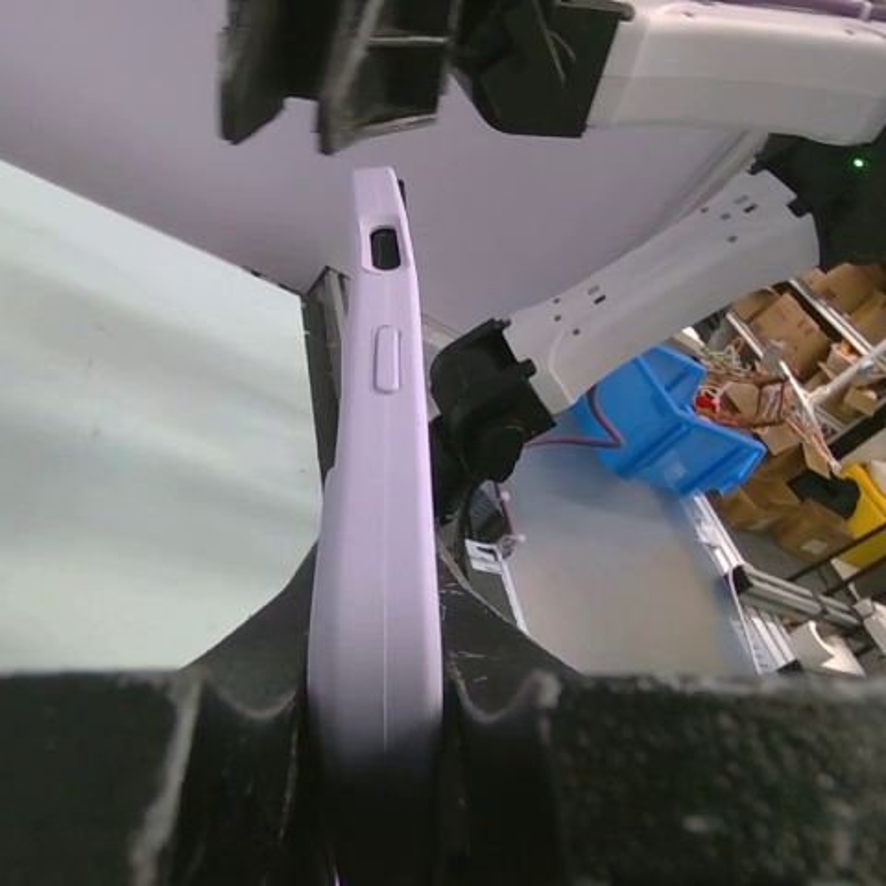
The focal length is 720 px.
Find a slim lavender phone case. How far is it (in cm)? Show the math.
Position in the image: (381, 460)
Edge pixels: (322, 526), (432, 526)
Apparent size = 432 - 322 = 110 px
Physical size ~ 1.3 cm
Depth = focal length * physical size / apparent size = 720 * 1.3 / 110 = 8.5 cm
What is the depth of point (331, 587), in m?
0.08
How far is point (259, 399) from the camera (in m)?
0.56
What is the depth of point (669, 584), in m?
0.76
